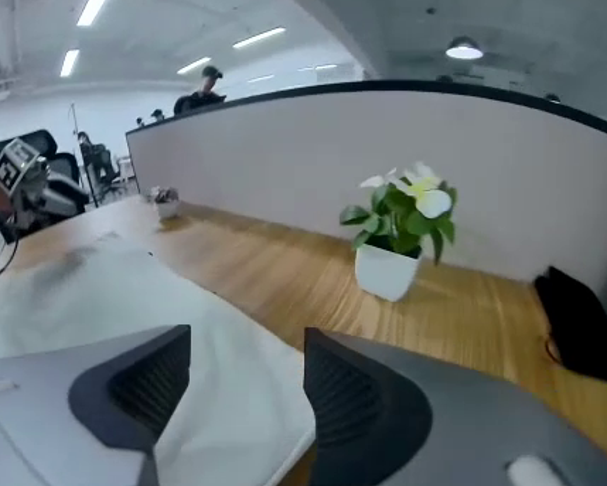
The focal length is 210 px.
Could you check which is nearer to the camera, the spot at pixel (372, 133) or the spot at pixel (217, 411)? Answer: spot at pixel (217, 411)
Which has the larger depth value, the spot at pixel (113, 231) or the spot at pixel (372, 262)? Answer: spot at pixel (113, 231)
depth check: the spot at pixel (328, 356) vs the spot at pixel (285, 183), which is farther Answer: spot at pixel (285, 183)
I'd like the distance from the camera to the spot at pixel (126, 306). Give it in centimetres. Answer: 19.0
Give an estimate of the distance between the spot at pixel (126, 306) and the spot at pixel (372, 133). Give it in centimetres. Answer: 39.3
